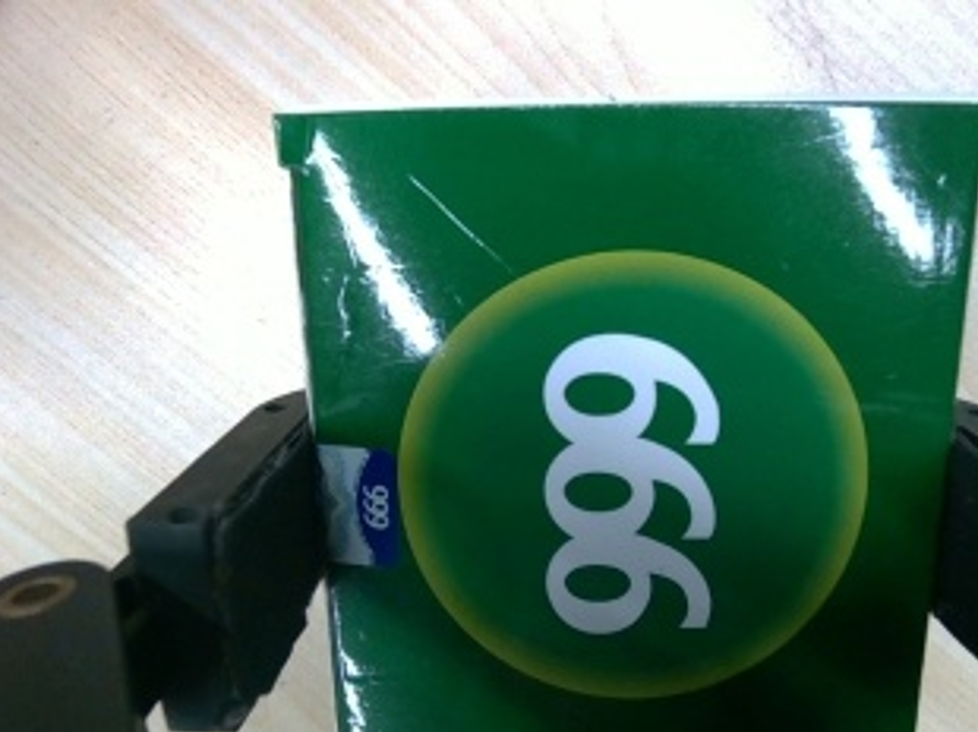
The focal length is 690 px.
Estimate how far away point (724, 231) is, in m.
0.070
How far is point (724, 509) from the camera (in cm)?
7.6
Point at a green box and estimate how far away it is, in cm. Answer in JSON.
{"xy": [632, 291], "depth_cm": 7.2}
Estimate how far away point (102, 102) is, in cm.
14.7
